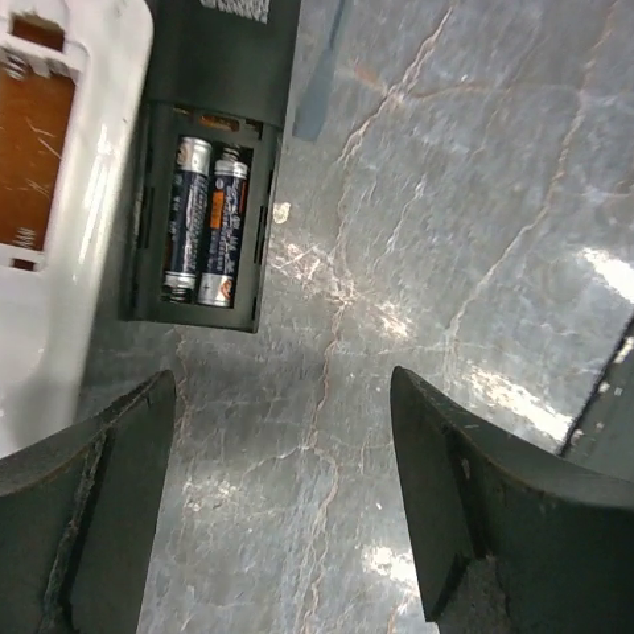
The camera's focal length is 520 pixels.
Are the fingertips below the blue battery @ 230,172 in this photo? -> Yes.
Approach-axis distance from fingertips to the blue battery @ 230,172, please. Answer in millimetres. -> ~45 millimetres.
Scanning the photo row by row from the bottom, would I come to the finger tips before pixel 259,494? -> No.
